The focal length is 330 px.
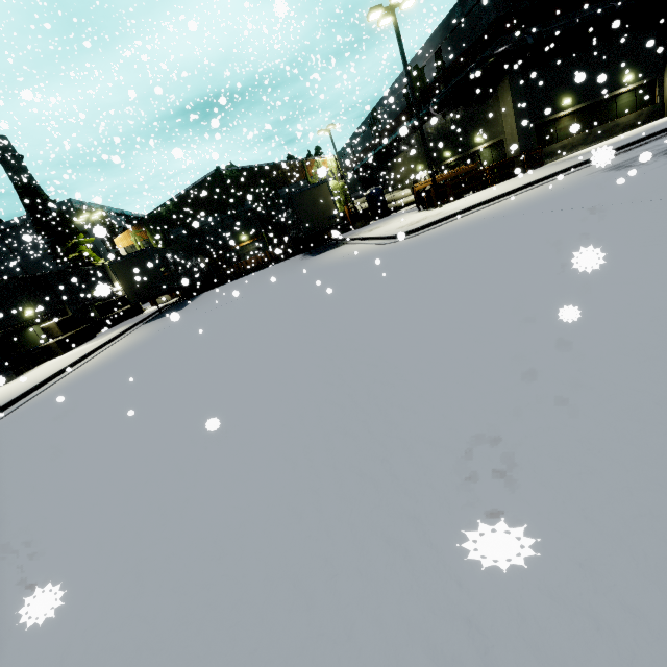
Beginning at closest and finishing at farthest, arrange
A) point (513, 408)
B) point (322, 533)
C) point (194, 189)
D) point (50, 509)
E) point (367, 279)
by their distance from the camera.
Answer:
1. point (322, 533)
2. point (513, 408)
3. point (50, 509)
4. point (367, 279)
5. point (194, 189)

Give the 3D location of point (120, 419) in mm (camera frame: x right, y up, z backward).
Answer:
(-3982, -1606, -6230)

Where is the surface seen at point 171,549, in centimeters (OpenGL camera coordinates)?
(-134, -179, -276)

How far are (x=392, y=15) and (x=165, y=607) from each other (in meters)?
22.8

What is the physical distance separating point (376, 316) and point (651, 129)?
2144 centimetres

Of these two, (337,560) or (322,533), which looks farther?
(322,533)

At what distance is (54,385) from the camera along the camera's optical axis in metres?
12.5

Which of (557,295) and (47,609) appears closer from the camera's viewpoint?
(47,609)

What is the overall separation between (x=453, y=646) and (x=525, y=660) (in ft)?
0.98

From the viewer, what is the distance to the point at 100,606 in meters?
2.50

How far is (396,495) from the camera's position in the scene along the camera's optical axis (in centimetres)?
246

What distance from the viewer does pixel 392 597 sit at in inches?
72.5

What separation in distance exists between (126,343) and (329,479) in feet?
54.6

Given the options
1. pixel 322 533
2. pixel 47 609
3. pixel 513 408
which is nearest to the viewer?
pixel 47 609

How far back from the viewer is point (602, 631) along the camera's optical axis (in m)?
1.44

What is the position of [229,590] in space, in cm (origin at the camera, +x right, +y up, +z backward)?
(-70, -173, -224)

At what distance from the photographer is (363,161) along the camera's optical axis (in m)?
43.7

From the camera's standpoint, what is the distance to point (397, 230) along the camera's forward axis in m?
16.3

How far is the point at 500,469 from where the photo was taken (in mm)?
2338

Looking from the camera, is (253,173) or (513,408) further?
(253,173)

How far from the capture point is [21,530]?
3.87 meters

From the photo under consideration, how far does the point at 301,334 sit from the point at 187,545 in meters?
4.73

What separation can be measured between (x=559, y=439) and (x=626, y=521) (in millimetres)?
665
